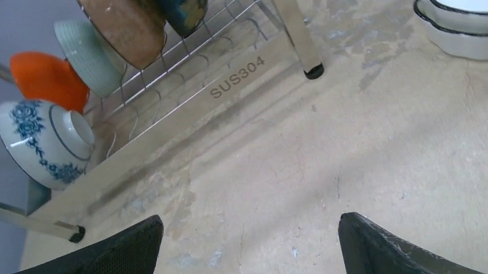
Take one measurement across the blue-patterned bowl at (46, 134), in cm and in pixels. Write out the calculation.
Real size ≈ 8.7 cm
Edges: (28, 174), (55, 104)
Size in the image = √((55 − 28)² + (174 − 104)²) = 75 px
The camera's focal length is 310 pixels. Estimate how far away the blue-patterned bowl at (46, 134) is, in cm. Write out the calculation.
Distance = focal length × real size / size in the image = 310 × 8.7 / 75 = 36.0 cm
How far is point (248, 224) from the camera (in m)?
0.315
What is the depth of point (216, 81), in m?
0.311
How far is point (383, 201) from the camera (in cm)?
26.9
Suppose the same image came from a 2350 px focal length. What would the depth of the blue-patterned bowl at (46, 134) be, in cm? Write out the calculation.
Distance = focal length × real size / size in the image = 2350 × 8.7 / 75 = 272.6 cm
